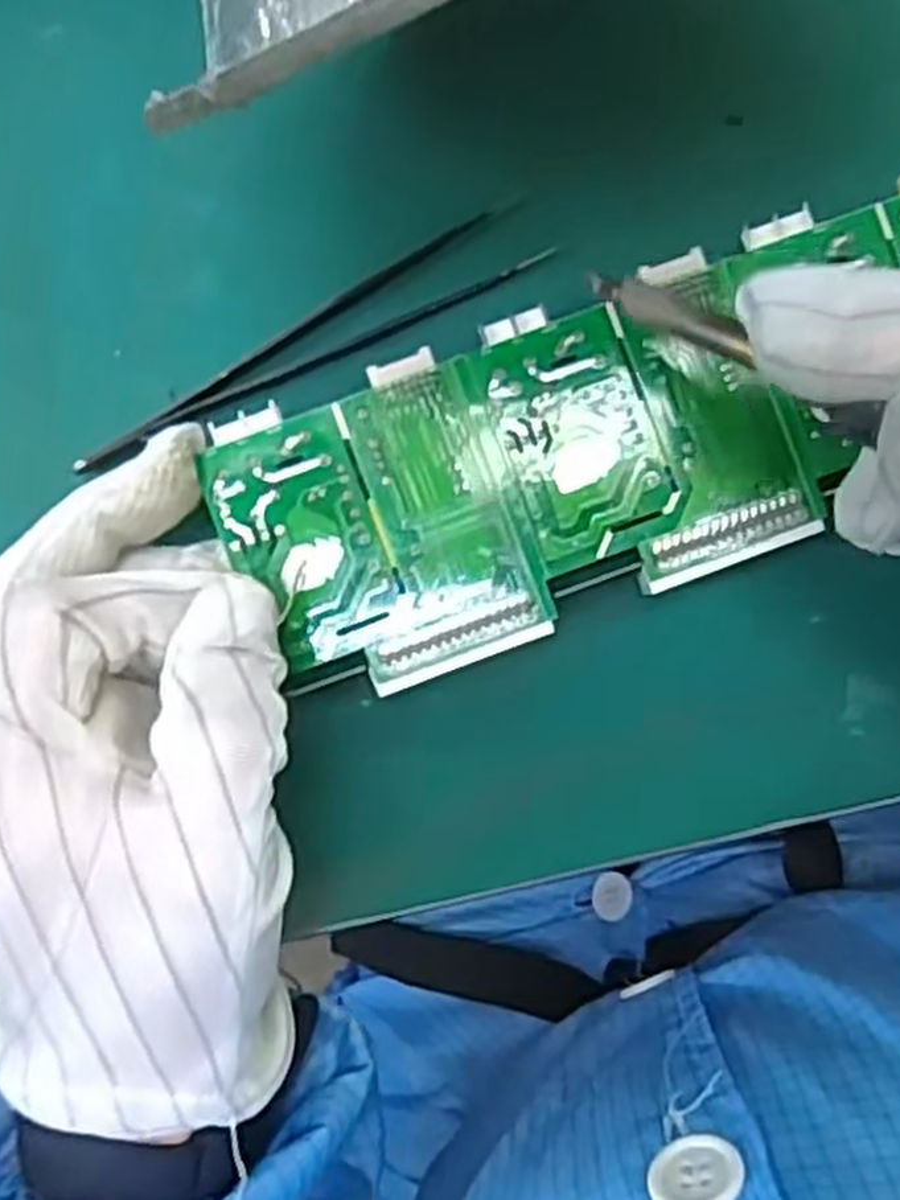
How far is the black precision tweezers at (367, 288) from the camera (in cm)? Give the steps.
Edges: (111, 466), (554, 248)
True span parallel to the image plane: about 12.4 cm
Span in pixels = sqrt((554 - 111)^2 + (466 - 248)^2) = 494 px
Focal length: about 1030 px
Distance = focal length * true span / span in pixels = 1030 * 12.4 / 494 = 25.9 cm
